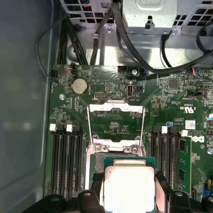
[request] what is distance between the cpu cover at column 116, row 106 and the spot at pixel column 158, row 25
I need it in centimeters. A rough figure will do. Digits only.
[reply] 11
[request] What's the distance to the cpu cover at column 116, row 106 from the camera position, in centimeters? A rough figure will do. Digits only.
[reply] 23
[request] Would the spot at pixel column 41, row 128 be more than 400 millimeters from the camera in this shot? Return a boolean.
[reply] false
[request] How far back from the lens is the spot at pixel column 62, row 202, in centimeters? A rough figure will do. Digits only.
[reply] 10
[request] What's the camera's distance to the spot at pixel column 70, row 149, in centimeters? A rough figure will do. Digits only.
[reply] 23
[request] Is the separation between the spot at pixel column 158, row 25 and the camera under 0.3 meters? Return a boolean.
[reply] true
